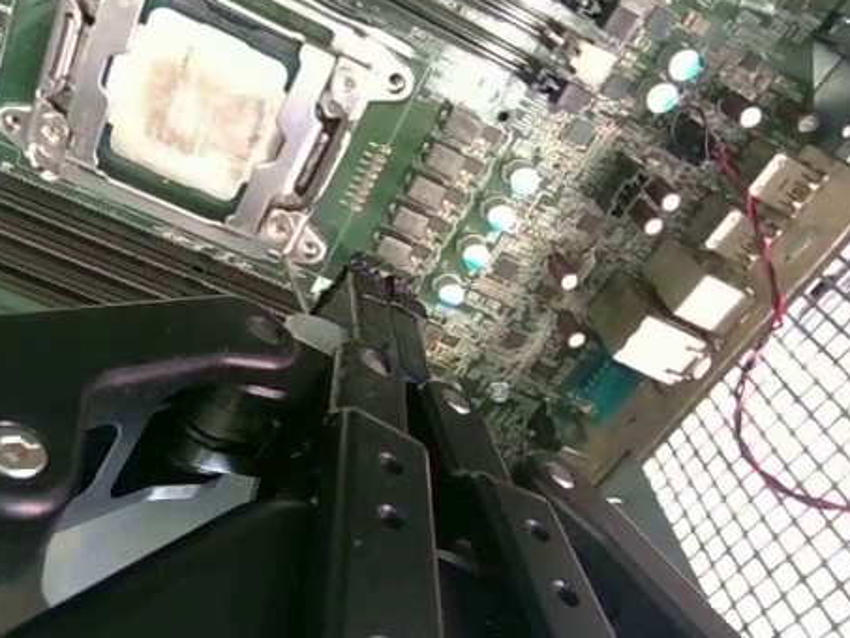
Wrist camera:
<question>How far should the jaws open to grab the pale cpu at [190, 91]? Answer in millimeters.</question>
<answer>about 46 mm</answer>
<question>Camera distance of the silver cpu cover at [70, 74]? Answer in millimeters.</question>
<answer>about 198 mm</answer>
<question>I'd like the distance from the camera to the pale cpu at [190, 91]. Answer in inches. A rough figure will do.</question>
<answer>about 8 in</answer>
